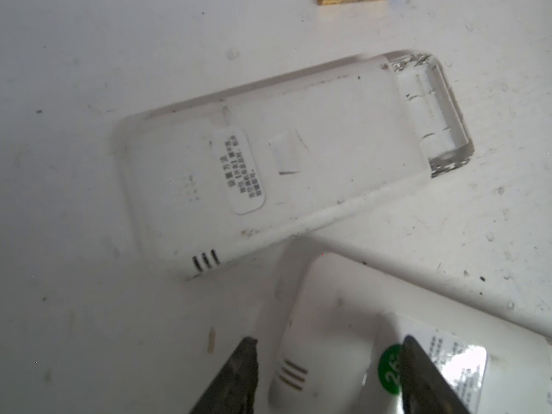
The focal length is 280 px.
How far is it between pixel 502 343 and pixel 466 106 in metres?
0.10

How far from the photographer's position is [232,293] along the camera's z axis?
114mm

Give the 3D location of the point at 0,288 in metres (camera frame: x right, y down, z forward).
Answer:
(-0.090, 0.025, 0.114)

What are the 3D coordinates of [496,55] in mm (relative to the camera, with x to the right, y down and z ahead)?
(111, -72, 122)

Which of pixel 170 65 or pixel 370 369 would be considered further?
pixel 170 65

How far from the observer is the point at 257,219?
0.329 ft

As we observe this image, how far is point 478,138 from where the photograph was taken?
4.64 inches

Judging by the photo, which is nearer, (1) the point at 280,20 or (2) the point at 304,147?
(2) the point at 304,147

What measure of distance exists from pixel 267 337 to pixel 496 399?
8.5 cm

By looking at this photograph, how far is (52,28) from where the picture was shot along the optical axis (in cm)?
12.4

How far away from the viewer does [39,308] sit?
114 mm

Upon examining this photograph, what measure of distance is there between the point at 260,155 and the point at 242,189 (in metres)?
0.01

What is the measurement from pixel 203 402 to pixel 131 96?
10.3 centimetres

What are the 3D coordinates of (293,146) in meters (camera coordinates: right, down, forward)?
(0.007, -0.021, 0.103)

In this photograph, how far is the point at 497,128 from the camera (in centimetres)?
11.8

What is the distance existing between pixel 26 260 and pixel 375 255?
0.411ft

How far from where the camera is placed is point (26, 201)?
0.12 m

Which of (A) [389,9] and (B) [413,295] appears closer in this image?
(B) [413,295]

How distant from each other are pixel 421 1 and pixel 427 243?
0.364 ft

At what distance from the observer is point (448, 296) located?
0.11 meters

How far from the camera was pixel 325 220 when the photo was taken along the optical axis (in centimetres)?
10.1
